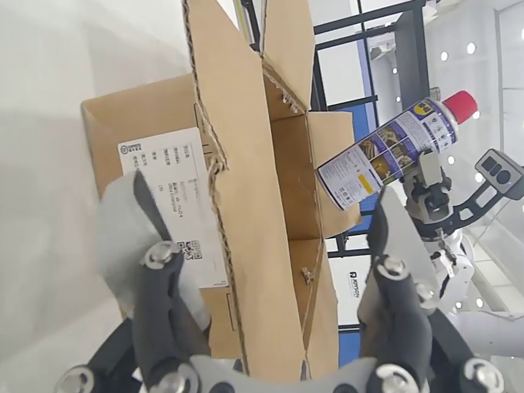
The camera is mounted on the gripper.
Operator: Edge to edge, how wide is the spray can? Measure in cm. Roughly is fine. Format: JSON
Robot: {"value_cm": 6}
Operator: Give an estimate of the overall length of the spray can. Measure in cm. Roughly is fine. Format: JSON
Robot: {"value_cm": 20}
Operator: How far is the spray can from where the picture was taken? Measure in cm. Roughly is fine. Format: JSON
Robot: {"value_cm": 33}
